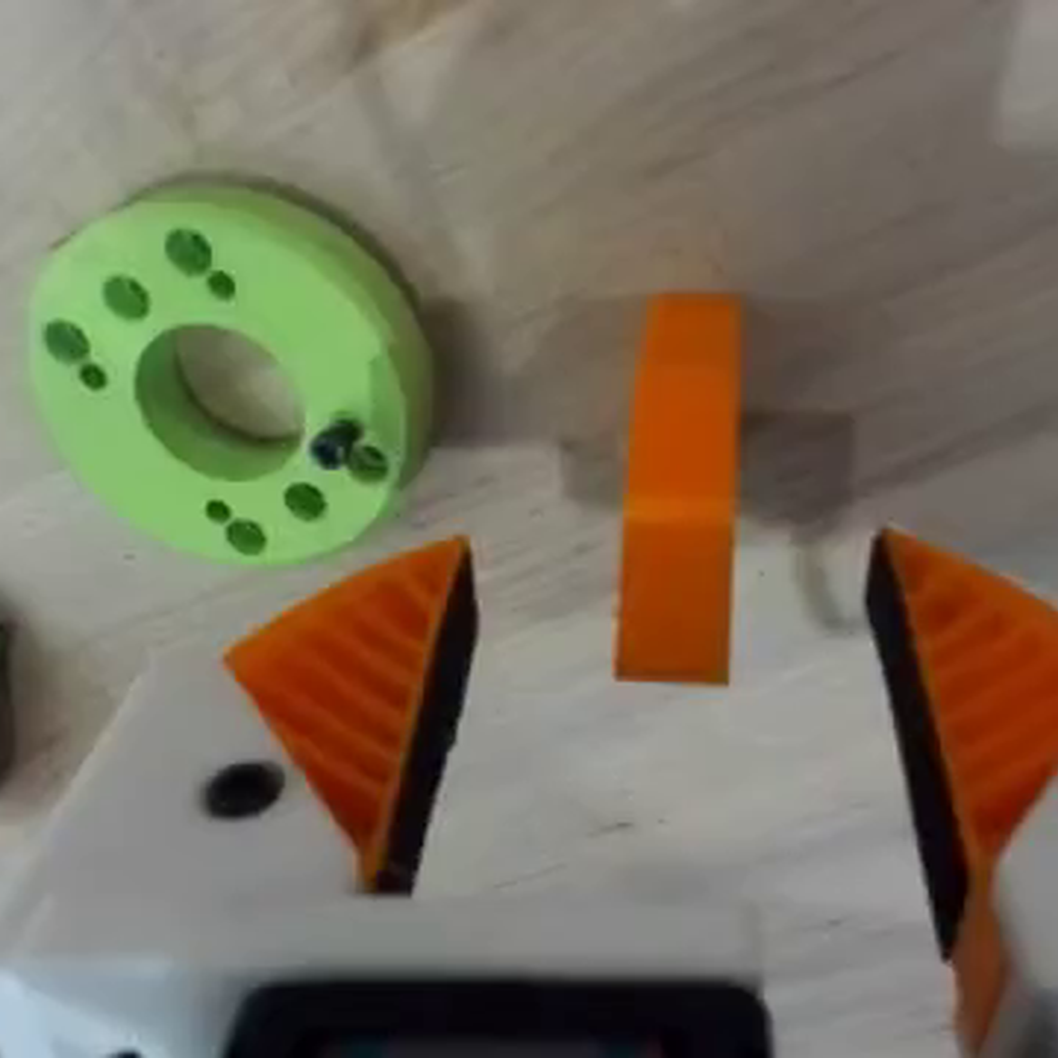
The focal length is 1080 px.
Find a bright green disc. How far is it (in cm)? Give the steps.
Pixel: (213, 254)
Edge pixels: (33, 376), (430, 376)
Apparent span = 430 - 33 = 397 px
Real span ~ 8.8 cm
Depth = focal length * real span / apparent span = 1080 * 8.8 / 397 = 23.9 cm
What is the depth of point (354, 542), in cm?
25.9
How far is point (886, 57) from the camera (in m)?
0.212
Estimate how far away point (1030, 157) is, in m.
0.220
